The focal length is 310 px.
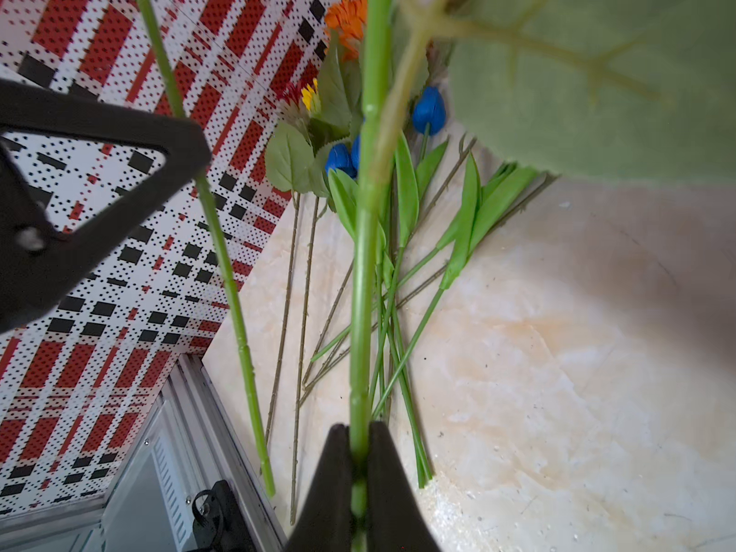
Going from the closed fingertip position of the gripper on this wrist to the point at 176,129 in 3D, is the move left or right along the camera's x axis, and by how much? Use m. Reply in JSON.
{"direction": "left", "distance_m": 0.071}

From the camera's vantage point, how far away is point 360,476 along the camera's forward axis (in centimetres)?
7.8

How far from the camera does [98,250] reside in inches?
3.88

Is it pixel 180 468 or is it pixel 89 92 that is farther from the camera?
pixel 180 468

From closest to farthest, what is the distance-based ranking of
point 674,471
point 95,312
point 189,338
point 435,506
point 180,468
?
point 674,471 → point 435,506 → point 95,312 → point 180,468 → point 189,338

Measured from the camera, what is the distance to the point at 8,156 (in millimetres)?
84

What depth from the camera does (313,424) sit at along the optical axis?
0.330 meters

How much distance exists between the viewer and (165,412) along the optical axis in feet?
1.594

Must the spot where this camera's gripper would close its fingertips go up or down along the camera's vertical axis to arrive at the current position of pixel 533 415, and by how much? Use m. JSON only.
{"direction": "down", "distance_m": 0.045}

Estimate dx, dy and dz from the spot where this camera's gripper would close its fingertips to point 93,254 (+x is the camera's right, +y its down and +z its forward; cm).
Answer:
(-8.7, -5.6, 0.2)

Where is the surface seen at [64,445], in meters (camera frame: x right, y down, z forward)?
(-0.455, 0.235, 0.445)

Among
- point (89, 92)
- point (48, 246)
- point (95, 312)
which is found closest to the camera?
point (48, 246)

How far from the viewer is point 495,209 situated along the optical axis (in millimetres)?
245

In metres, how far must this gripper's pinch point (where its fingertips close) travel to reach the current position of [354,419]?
0.022

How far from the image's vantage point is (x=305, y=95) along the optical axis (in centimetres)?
39.1

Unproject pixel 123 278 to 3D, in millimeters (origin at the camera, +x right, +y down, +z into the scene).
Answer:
(-331, 3, 403)

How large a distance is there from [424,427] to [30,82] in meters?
0.468

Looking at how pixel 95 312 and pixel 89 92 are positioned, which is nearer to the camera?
pixel 89 92

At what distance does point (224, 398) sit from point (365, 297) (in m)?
0.427

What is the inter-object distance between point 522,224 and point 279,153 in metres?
0.301

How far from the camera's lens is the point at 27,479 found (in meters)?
0.432

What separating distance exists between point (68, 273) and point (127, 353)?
46.0 cm

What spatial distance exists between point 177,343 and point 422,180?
1.496ft

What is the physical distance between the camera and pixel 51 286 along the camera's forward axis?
90 millimetres

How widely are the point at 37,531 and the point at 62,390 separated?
24.0 centimetres

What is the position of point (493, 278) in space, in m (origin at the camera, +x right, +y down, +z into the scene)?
(0.107, 0.002, 0.270)

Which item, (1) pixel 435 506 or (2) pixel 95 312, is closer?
(1) pixel 435 506
